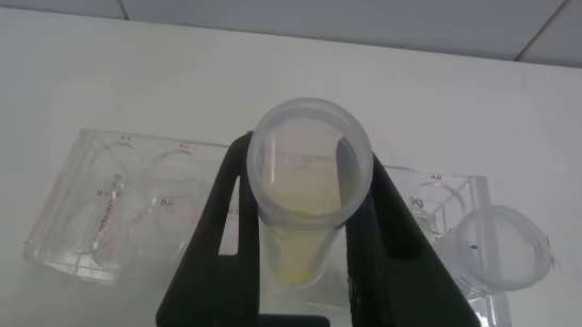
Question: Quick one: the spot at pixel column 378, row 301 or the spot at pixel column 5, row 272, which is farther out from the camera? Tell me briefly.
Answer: The spot at pixel column 5, row 272 is further away.

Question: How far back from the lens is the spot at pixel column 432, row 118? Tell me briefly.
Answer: That's 12 in.

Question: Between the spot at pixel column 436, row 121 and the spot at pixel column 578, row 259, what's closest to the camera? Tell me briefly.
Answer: That's the spot at pixel column 578, row 259.

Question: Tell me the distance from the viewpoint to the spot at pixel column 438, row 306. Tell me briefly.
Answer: 3 in, roughly.

